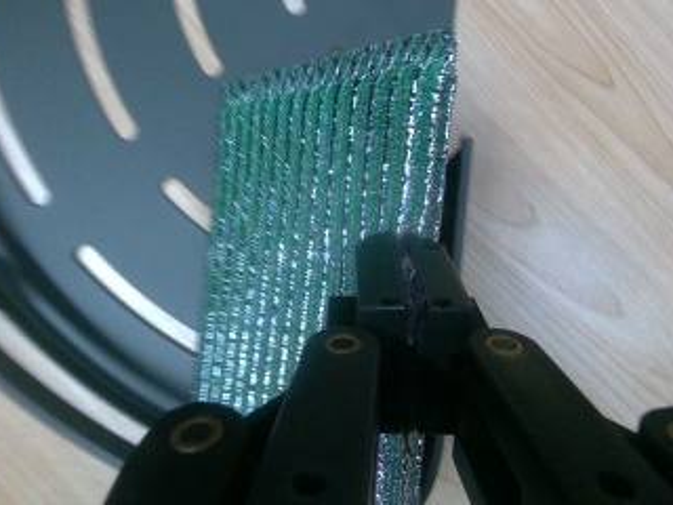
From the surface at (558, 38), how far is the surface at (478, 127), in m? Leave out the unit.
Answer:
0.050
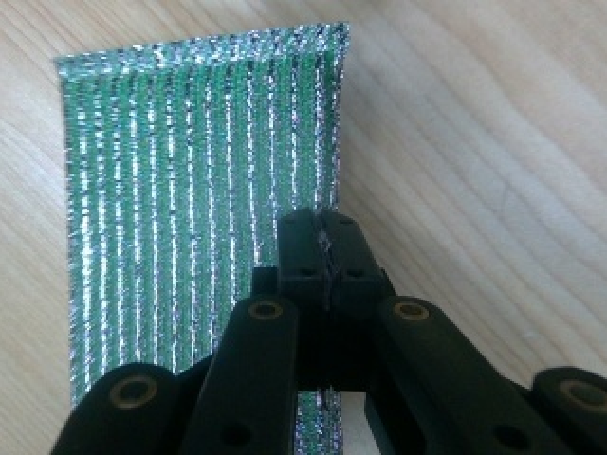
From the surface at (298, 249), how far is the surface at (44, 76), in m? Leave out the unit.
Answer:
0.115
